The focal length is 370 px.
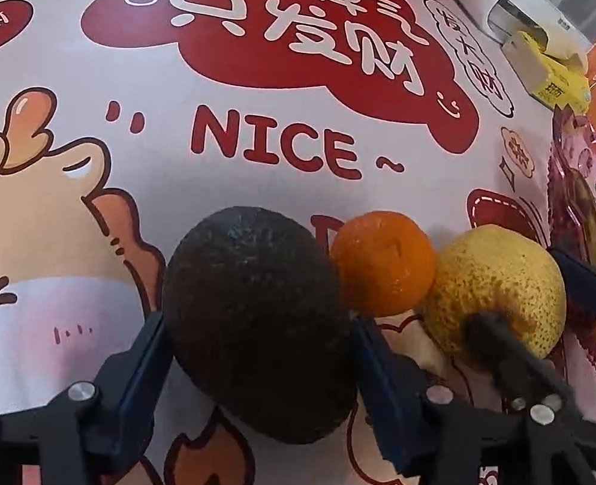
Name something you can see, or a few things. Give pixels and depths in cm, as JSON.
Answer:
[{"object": "printed tablecloth", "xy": [18, 62], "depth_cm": 14.3}, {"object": "avocado", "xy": [258, 323], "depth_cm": 8.9}]

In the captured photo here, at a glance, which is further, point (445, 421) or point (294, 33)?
point (294, 33)

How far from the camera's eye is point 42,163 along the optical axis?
0.431 ft

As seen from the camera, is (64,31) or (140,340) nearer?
(140,340)

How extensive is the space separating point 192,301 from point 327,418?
55 mm

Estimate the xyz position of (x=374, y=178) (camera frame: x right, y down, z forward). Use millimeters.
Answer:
(43, -35, 202)

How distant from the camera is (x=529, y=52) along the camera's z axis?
38.4cm

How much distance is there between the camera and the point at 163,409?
11.7 centimetres

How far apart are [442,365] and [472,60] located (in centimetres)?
35.0

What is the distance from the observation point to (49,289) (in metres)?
0.115

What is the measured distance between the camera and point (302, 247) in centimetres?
9.9

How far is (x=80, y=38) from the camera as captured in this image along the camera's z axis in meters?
0.165

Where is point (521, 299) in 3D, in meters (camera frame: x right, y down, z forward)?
(0.088, 0.022, 0.123)

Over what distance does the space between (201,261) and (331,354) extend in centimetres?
4.4

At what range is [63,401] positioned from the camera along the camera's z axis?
0.213 feet

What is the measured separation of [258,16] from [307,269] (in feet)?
0.711

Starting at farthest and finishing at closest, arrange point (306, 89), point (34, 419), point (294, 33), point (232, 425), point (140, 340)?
1. point (294, 33)
2. point (306, 89)
3. point (232, 425)
4. point (140, 340)
5. point (34, 419)

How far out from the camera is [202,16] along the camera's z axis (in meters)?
0.209
